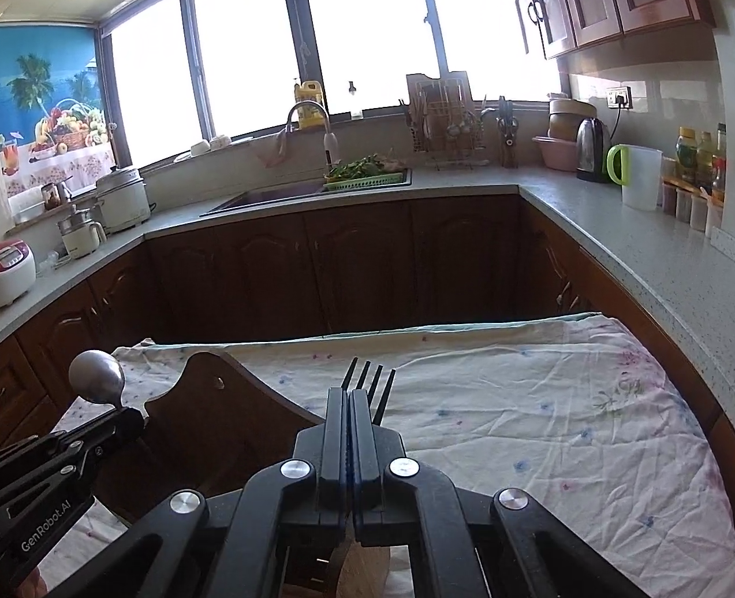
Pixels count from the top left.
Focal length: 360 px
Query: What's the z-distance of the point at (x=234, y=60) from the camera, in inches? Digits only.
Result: 60.4
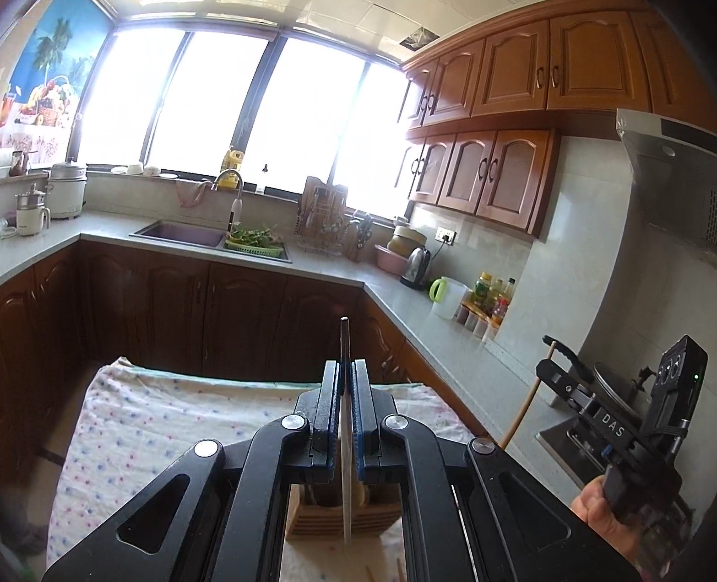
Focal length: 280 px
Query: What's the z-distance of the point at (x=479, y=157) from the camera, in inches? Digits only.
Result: 42.9
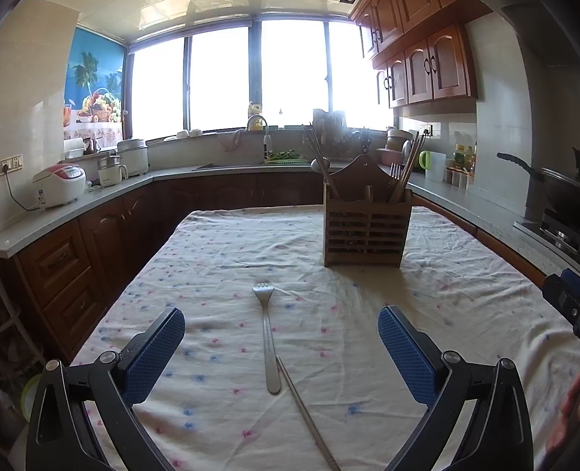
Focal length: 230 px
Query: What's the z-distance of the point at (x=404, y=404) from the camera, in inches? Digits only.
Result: 6.0
